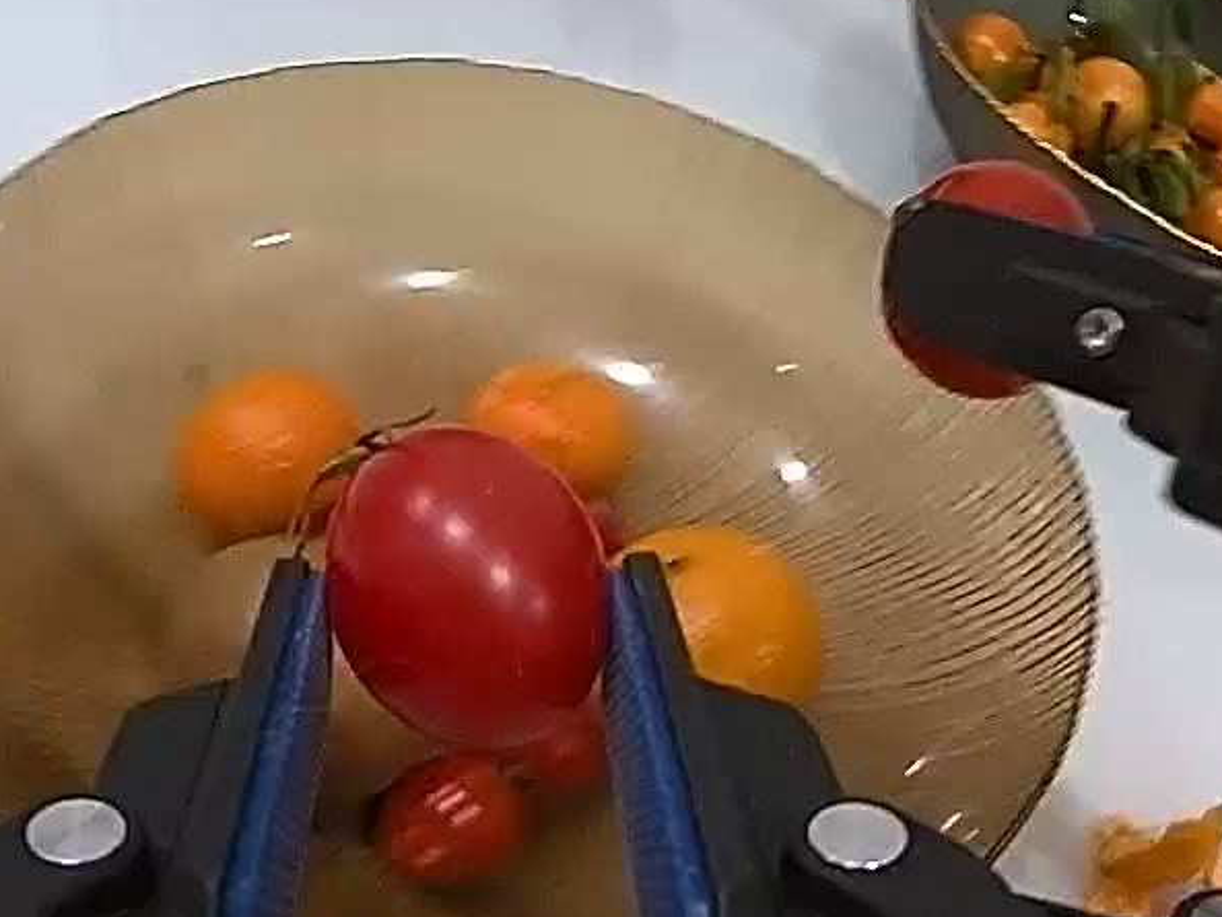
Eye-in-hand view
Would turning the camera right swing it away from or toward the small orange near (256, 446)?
Away from

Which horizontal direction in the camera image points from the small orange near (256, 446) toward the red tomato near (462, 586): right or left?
Right

